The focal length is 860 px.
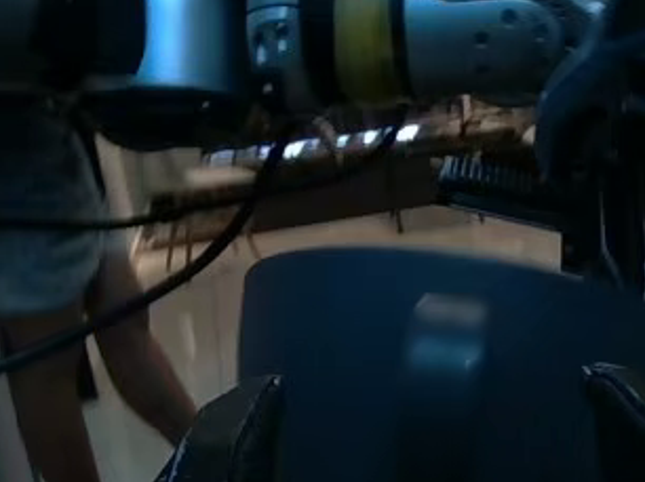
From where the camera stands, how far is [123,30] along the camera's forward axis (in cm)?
32.2

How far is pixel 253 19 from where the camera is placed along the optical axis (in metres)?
0.337

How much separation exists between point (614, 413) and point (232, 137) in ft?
0.876

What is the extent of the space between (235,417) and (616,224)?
0.173 meters

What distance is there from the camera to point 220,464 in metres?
0.083

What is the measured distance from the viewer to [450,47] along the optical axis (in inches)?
12.79

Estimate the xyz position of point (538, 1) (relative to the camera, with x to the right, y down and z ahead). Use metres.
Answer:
(0.080, -0.089, 0.312)

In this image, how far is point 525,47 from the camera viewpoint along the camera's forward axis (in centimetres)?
31.5

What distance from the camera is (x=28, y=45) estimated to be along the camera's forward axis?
313mm

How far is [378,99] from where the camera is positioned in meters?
0.351

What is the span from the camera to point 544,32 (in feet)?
1.025

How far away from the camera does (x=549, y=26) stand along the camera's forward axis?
311 millimetres

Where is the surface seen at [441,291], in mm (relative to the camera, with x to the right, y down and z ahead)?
(17, 7, 124)

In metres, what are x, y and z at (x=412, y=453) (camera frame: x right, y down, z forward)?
(0.013, 0.031, 0.123)
